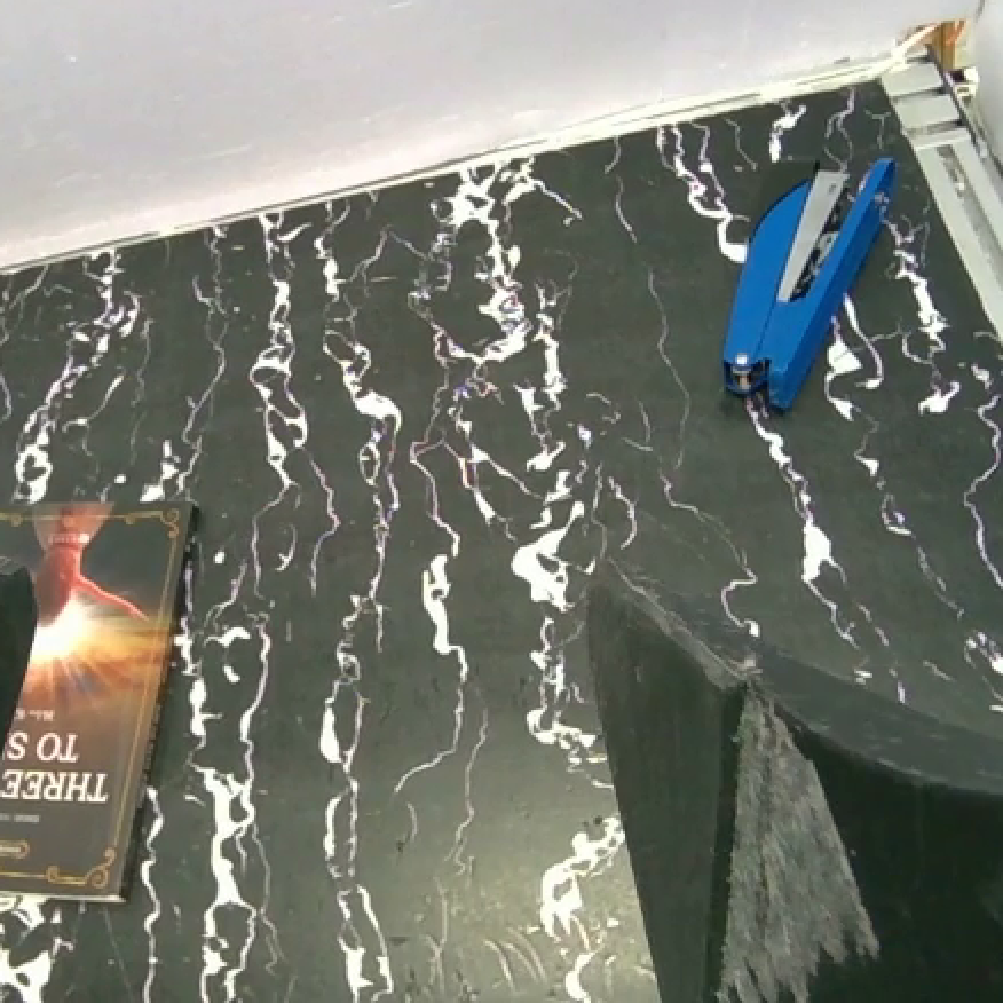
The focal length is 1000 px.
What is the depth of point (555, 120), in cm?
64.0
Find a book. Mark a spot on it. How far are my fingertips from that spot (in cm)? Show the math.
Where the fingertips would meet: pixel (302, 581), depth ~ 14.9 cm
Book: pixel (106, 550), depth ~ 55.3 cm
Forward = object depth - fingertip depth = 55.3 - 14.9 = 40.4 cm
Right of the fingertips ~ -13.0 cm
Down from the fingertips ~ 3.1 cm
Distance = sqrt(forward**2 + right**2 + down**2) = sqrt(40.4**2 + (-13.0)**2 + 3.1**2) = 42.6 cm
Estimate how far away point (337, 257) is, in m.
0.635
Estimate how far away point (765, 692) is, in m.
0.090
